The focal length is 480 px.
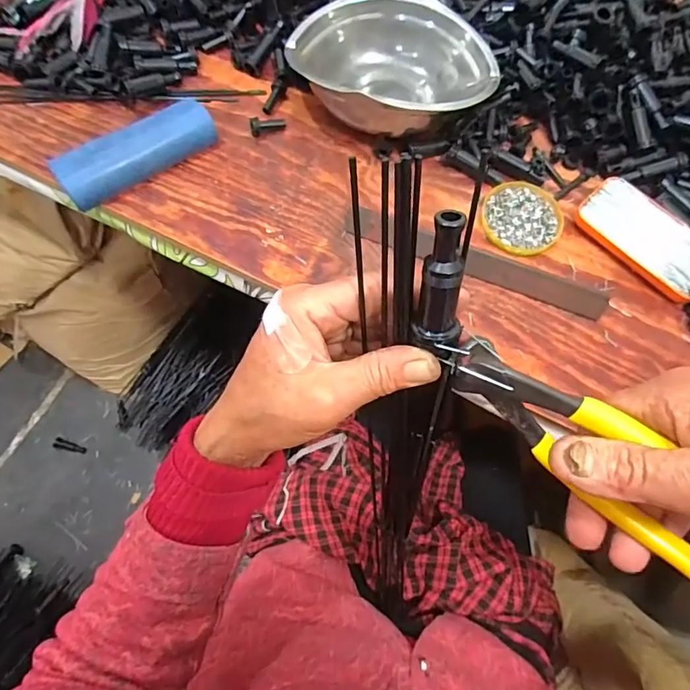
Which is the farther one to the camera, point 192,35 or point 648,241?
point 192,35

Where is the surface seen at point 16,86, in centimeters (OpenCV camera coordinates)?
(-37.0, -29.2, 54.3)

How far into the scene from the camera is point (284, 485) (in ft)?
1.864

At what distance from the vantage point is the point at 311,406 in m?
0.235

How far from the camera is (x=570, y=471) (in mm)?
205

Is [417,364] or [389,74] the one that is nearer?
[417,364]

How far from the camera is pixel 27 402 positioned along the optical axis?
1205 millimetres

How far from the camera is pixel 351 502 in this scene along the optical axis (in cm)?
51.1

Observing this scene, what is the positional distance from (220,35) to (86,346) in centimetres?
72.2

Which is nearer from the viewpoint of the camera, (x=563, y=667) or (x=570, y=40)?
(x=570, y=40)

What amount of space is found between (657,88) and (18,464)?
136.9 centimetres

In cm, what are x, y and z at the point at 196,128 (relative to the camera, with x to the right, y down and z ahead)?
(-15.6, -22.7, 50.7)

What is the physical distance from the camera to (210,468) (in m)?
0.253

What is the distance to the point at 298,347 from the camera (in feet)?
0.787

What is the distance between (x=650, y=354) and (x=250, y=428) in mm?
414

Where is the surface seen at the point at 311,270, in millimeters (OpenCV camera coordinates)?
(-33, -74, 482)

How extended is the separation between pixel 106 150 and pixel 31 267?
1.403 ft

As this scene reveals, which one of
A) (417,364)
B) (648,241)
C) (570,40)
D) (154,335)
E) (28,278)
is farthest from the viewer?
(154,335)

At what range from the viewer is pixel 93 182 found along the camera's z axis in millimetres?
477

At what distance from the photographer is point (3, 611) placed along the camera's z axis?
0.904 metres

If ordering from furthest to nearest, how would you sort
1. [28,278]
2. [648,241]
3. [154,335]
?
[154,335] > [28,278] > [648,241]

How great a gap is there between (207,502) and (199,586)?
2.35 inches

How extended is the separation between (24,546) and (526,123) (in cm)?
122.7
